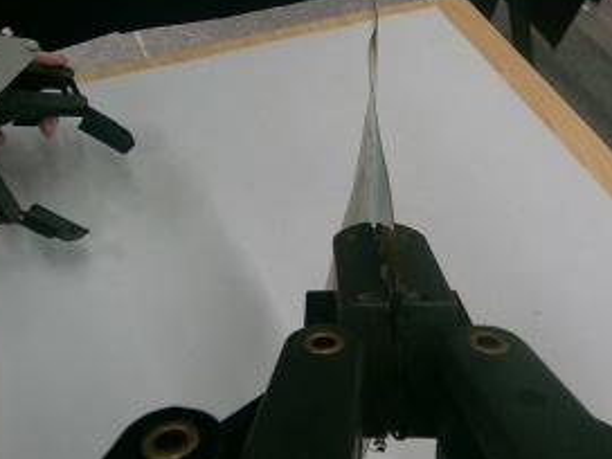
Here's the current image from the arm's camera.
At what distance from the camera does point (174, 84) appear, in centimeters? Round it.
Somewhere near 47 centimeters.
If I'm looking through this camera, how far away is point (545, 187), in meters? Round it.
It's 0.42 meters away.
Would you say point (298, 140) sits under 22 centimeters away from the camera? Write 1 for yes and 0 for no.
0
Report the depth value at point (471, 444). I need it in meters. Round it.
0.06 meters or so.
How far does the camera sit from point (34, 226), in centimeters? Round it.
Looks like 34 centimeters.
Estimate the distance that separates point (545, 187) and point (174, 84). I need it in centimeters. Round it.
Around 35 centimeters.
